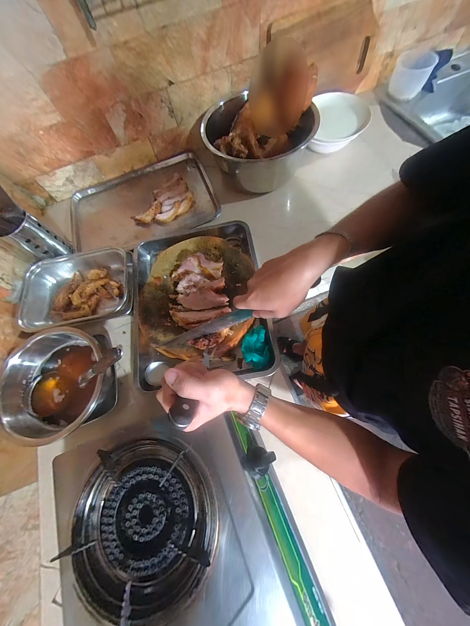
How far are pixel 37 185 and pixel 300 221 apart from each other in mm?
881

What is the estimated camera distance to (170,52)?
0.563 meters

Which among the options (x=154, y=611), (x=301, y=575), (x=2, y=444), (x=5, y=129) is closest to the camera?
(x=154, y=611)

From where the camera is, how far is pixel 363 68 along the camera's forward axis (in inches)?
26.90

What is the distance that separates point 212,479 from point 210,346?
0.230 m

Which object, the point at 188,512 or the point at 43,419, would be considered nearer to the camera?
the point at 188,512

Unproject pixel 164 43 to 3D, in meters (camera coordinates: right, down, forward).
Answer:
(-0.181, -0.695, 0.544)

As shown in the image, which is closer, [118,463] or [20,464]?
[118,463]

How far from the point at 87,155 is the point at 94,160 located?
0.074 ft

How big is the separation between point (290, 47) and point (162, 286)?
2.537 ft

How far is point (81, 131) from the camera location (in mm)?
635

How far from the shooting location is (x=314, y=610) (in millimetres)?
321

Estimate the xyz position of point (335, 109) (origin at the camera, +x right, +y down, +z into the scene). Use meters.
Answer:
(0.309, -0.627, 0.649)

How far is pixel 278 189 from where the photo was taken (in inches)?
26.16

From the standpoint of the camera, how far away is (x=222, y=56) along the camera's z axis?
60.0 centimetres

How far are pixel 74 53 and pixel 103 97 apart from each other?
90 millimetres

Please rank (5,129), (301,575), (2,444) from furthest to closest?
(5,129)
(2,444)
(301,575)

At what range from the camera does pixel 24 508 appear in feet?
1.408

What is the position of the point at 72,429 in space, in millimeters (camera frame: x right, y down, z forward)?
(-325, 235, 424)

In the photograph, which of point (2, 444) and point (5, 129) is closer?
point (2, 444)

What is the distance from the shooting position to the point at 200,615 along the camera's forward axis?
0.994 ft

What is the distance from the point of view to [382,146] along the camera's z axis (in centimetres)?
70.2

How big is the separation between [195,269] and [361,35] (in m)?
0.819
